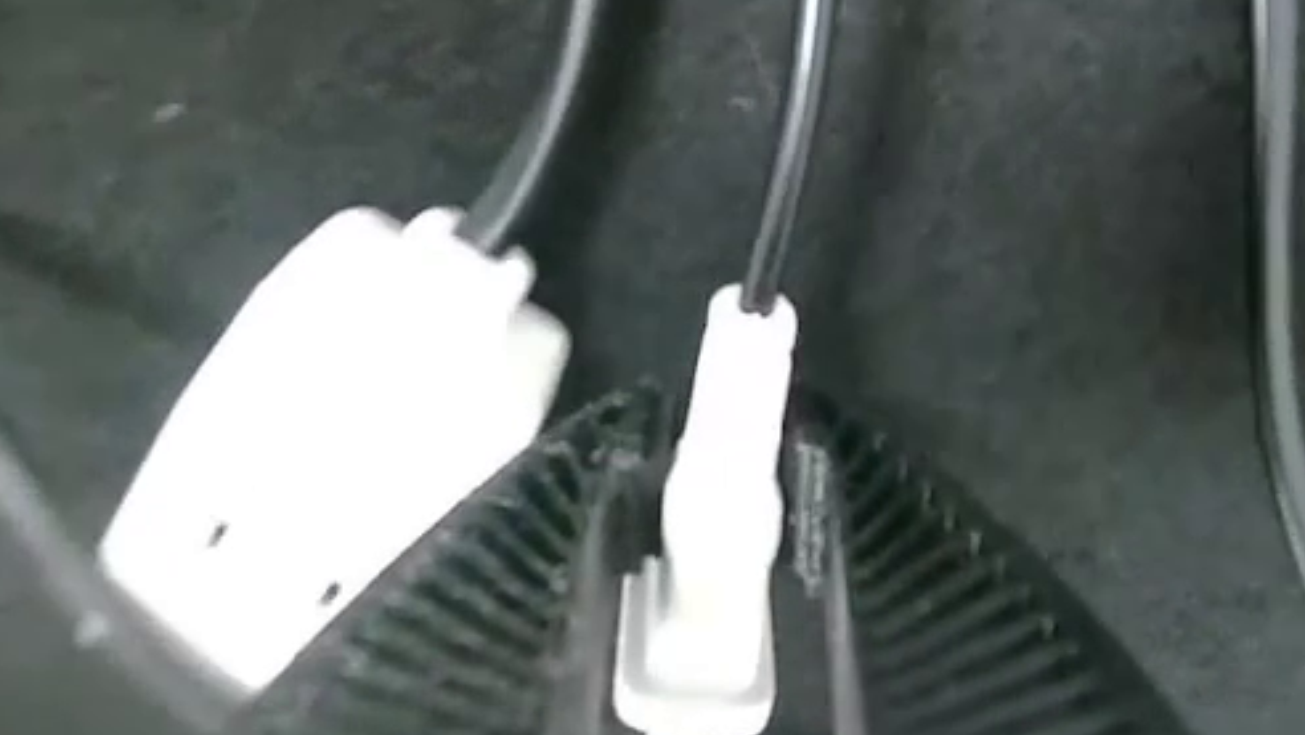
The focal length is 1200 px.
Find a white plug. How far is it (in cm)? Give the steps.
Location: (388, 367)
Edge pixels: (148, 609), (499, 258)
Apparent size = sqrt((499 - 148)^2 + (609 - 258)^2) = 496 px
True size ≈ 4.7 cm
Distance = focal length * true size / apparent size = 1200 * 4.7 / 496 = 11.4 cm
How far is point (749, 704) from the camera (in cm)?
11.9
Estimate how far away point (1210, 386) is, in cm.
12.5
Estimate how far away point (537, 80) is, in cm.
11.1
